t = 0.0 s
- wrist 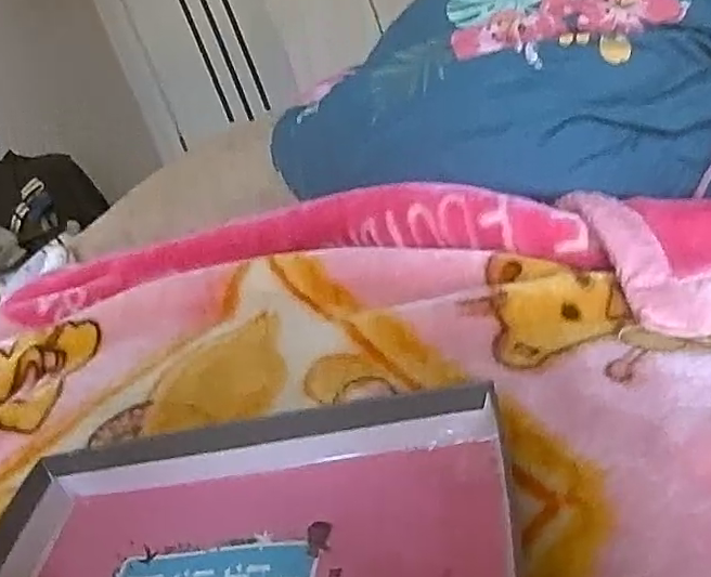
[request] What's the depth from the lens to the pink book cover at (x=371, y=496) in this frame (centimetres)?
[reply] 34.4
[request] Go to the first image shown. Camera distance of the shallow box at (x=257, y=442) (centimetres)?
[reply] 38.2
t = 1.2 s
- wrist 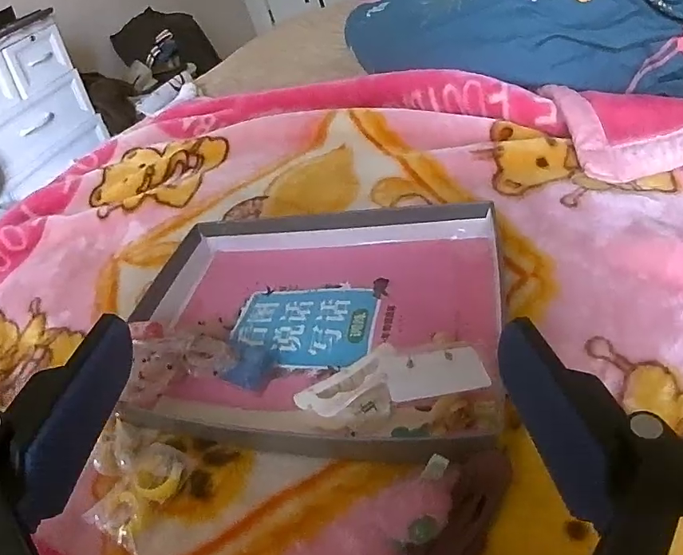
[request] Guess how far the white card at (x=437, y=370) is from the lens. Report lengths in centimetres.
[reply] 30.5
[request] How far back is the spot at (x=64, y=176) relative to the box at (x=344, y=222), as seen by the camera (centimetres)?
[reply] 23.5
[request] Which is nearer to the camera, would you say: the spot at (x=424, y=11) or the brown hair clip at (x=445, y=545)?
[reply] brown hair clip at (x=445, y=545)
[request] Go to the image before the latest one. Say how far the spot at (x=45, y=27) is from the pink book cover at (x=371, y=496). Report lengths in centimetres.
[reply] 306.5
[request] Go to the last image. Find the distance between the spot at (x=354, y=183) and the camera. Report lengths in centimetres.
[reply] 56.0
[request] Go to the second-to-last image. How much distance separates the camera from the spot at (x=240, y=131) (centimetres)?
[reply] 160.2
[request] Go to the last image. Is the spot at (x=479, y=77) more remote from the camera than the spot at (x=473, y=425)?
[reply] yes
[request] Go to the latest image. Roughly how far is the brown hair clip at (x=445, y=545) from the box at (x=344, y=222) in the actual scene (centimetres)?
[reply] 30.7
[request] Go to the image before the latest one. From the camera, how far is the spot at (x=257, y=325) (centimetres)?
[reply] 56.9
